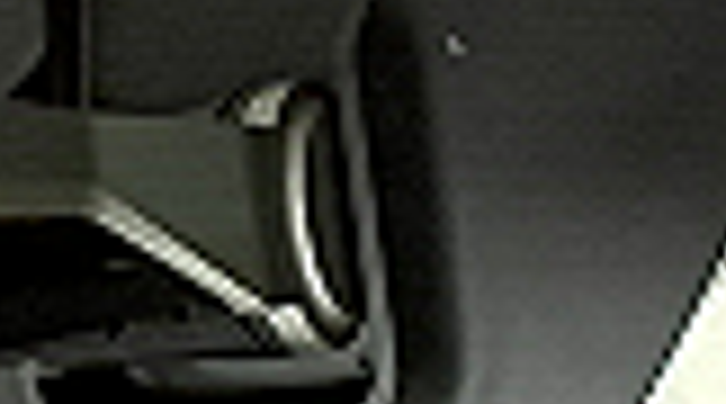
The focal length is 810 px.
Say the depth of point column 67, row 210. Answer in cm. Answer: 25.9 cm
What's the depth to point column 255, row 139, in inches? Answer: 12.9 in
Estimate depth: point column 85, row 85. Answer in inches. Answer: 19.9 in
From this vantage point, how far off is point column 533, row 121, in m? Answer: 0.377 m
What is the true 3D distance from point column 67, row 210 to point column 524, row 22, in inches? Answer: 8.8 in
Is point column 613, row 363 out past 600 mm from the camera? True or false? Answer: false
